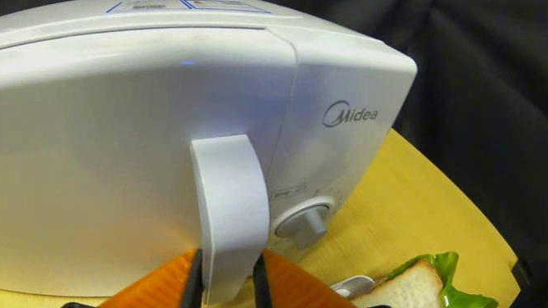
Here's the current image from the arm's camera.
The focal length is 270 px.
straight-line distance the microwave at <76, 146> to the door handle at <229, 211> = 2.3 inches
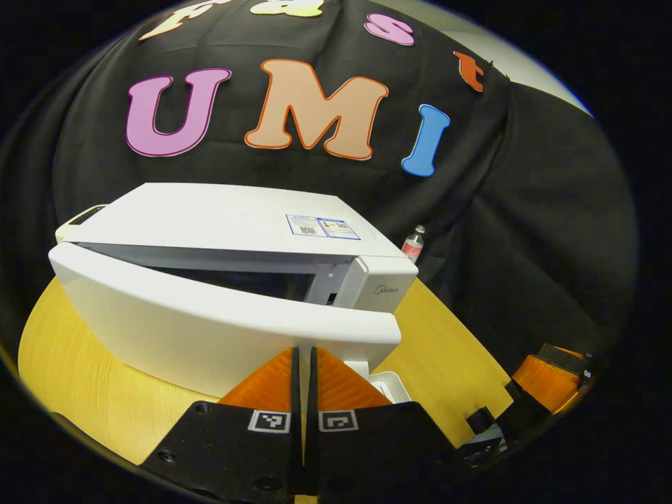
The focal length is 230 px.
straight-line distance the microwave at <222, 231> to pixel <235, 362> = 5.7 inches
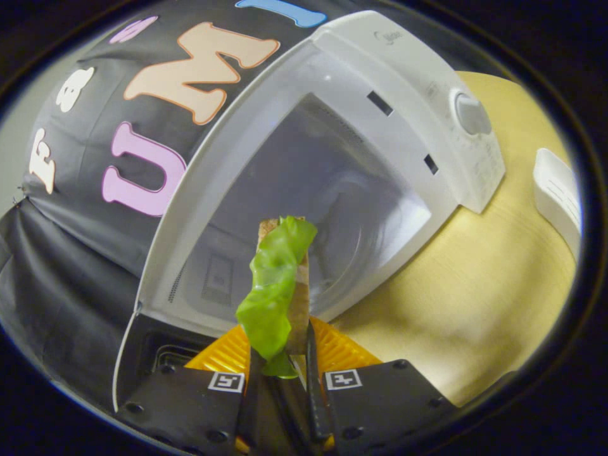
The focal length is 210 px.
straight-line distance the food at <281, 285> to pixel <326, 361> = 2.0 inches
